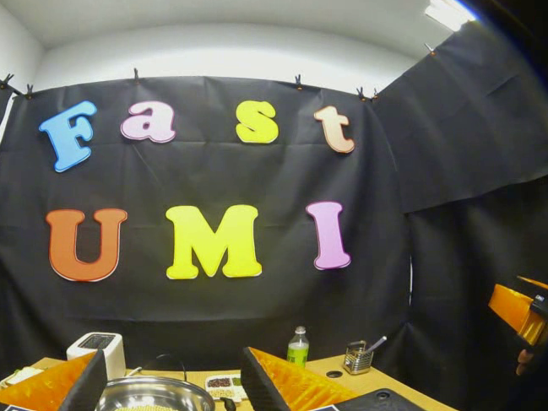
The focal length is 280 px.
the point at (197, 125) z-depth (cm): 104.9
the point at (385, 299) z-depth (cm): 98.8
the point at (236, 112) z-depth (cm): 112.5
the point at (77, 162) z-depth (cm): 82.5
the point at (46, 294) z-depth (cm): 62.5
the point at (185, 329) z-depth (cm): 78.7
